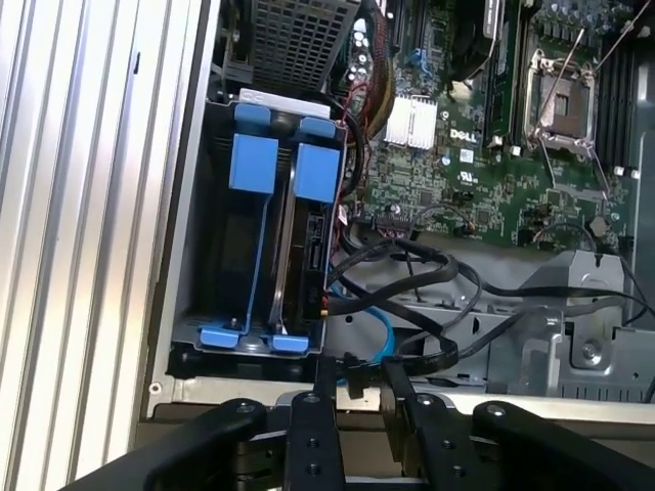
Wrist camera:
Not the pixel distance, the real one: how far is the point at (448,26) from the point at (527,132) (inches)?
around 4.8 inches
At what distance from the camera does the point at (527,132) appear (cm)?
around 37.8 centimeters
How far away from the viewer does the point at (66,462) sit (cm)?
around 29.8 centimeters
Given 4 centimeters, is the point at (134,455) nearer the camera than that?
no
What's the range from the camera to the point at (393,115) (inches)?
around 13.5 inches
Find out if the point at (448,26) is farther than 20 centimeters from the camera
yes
